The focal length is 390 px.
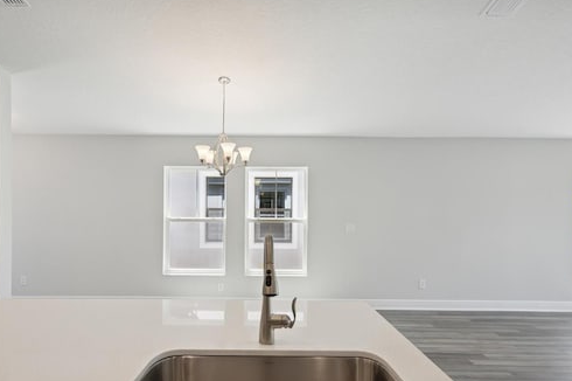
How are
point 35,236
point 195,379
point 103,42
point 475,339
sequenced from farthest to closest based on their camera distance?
point 35,236
point 475,339
point 103,42
point 195,379

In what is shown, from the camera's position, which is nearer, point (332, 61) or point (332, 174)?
point (332, 61)

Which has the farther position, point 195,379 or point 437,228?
point 437,228

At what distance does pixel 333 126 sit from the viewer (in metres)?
5.01

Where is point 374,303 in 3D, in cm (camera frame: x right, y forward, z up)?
(122, 540, -158)

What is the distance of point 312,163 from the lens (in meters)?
5.45

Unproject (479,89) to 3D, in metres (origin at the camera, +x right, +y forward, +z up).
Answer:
(1.83, 3.85, 0.95)

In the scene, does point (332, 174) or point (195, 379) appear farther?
point (332, 174)

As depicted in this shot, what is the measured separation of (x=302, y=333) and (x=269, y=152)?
4.29 m

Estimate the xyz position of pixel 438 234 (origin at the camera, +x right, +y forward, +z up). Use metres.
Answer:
(2.12, 5.52, -0.62)

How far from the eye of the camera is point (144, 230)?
5242mm

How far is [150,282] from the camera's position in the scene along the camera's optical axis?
5.21 meters

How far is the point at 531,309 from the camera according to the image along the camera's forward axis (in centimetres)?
548

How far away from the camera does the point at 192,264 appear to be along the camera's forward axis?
17.8ft

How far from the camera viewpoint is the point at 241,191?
5380mm

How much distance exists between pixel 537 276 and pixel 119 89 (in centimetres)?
584

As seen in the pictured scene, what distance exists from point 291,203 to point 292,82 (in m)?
2.28

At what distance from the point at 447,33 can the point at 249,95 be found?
1828 millimetres

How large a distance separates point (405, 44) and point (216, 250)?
3.66m

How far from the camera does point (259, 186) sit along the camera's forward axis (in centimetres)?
552

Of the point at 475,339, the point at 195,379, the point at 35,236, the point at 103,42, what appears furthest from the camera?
the point at 35,236

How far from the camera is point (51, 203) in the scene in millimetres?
5147

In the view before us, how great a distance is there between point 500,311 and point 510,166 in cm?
201
